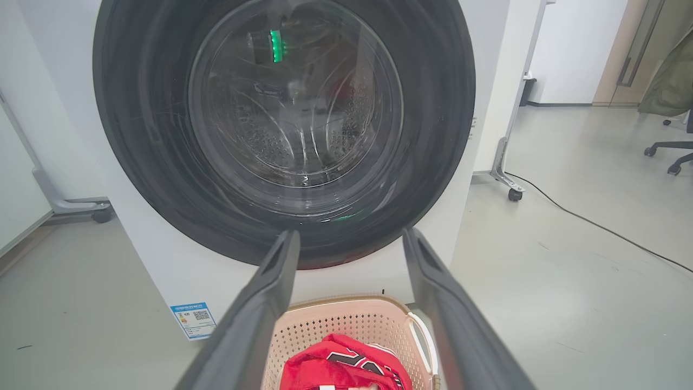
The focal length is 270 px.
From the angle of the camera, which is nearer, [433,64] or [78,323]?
[433,64]

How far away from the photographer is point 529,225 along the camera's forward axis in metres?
0.94

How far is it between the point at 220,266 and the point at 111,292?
0.45 m

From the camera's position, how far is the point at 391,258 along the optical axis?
526 millimetres

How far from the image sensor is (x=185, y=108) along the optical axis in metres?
0.34

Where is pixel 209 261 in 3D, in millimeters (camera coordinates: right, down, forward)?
(-238, 122, 455)

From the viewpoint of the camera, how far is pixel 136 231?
408mm

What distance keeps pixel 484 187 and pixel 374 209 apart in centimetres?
94.2

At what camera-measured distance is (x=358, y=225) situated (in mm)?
428

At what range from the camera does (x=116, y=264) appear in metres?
0.74

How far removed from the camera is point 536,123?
2256mm

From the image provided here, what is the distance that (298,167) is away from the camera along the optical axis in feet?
1.49

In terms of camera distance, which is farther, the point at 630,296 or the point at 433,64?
the point at 630,296

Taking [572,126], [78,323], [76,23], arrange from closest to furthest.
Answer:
[76,23] < [78,323] < [572,126]

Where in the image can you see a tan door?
(650, 49)

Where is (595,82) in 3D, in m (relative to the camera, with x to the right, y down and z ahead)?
(2.750, -1.212, 2.823)

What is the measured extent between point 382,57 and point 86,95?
380 mm

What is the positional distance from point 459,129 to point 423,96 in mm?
70
